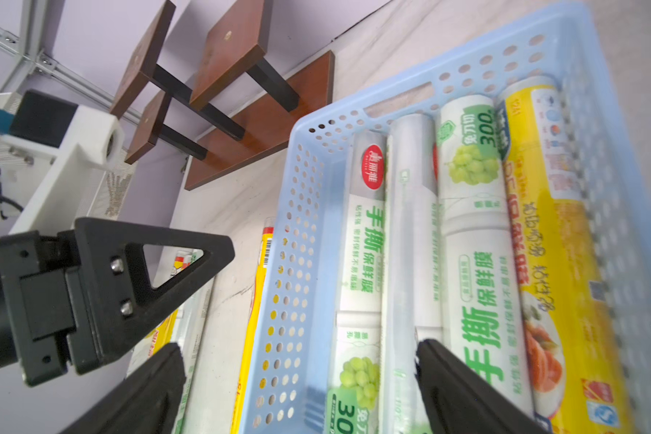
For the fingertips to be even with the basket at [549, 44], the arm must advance 15.4cm.
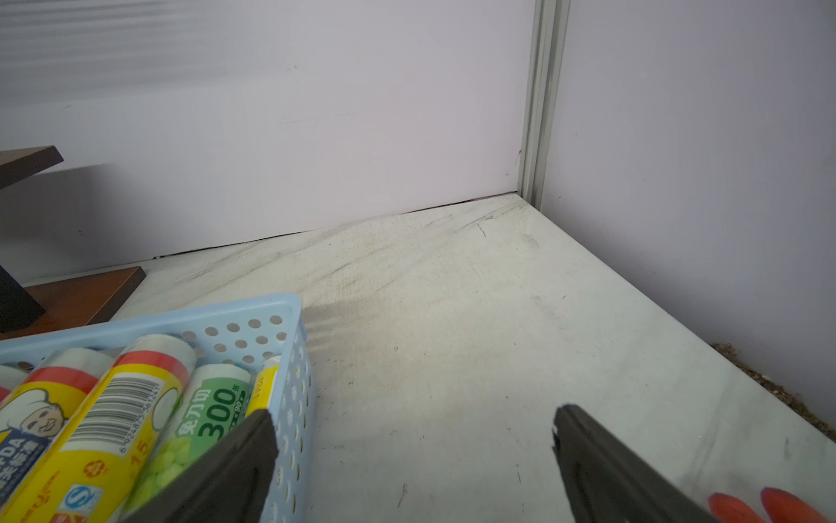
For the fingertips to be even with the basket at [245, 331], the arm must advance 10.5cm.
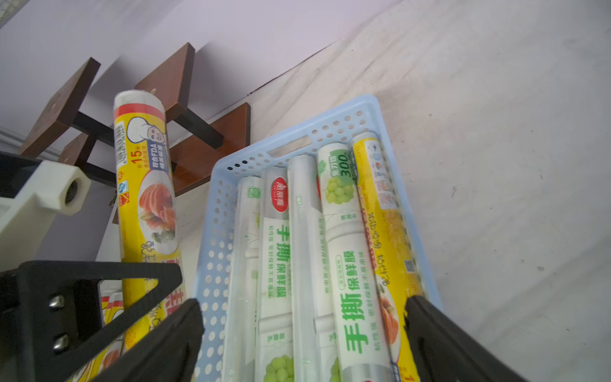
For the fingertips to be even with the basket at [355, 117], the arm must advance 21.2cm.
